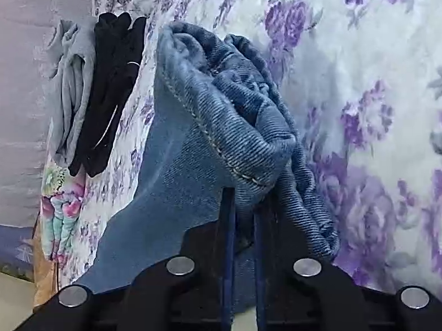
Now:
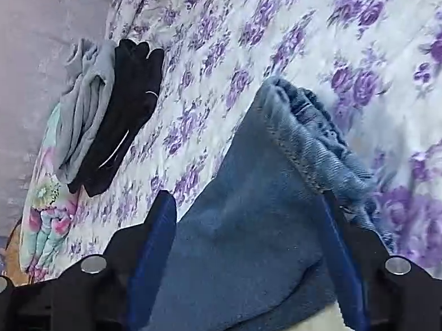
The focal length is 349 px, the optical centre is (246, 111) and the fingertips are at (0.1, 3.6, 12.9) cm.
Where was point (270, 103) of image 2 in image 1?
[163, 52]
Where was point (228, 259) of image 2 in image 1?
[150, 237]
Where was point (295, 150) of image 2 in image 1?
[192, 105]
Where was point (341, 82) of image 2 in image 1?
[274, 20]
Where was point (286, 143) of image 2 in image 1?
[183, 98]
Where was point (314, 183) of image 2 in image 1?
[215, 146]
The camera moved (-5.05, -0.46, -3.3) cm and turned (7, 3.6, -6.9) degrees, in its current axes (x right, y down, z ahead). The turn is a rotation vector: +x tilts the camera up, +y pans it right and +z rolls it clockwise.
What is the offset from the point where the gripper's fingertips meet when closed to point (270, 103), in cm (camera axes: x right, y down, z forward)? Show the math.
Same point in image 1: (163, 52)
Lens distortion: small
Corrected for the turn = (163, 52) rotated by (-7, -3.6, 6.9) degrees = (146, 84)
Parallax in x = 146 − 270 = -124 px
Pixels from centre = 146 − 246 = -100 px
Depth = (focal length × move right − pixels from centre × move ahead) / parallax = (349 × (-5.05) − (-100) × (-3.3)) / (-124) = (-1762.45 − 330) / (-124) = -2092.45 / (-124) = 16.9 cm
Right of the camera = (x − centre x) × depth / focal length = (270 − 246) × 16.9 / 349 = 1.2 cm
Down from the camera = (y − centre y) × depth / focal length = (103 − 111) × 16.9 / 349 = -0.4 cm
From the fingertips = (right, down, depth) − fingertips = (1.2, -0.4, 16.9) − (0.1, 3.6, 12.9) = (1.1, -4.0, 4.0) cm
Would the fingertips close on that exact spot? no
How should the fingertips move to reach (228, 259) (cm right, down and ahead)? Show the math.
Same point in image 1: (150, 237)
Lens distortion: large, but it has little effect on this depth
Corrected for the turn = (150, 237) rotated by (-7, -3.6, 6.9) degrees = (102, 276)
Parallax in x = 102 − 228 = -126 px
Pixels from centre = 102 − 246 = -144 px
Depth = (focal length × move right − pixels from centre × move ahead) / parallax = (349 × (-5.05) − (-144) × (-3.3)) / (-126) = (-1762.45 − 475.2) / (-126) = -2237.65 / (-126) = 17.8 cm
Right of the camera ≈ -1.0 cm
Down from the camera ≈ 8.1 cm
From the fingertips = (right, down, depth) − fingertips = (-1.0, 8.1, 17.8) − (0.1, 3.6, 12.9) = (-1.1, 4.5, 4.9) cm
Would the fingertips close on that exact spot? no
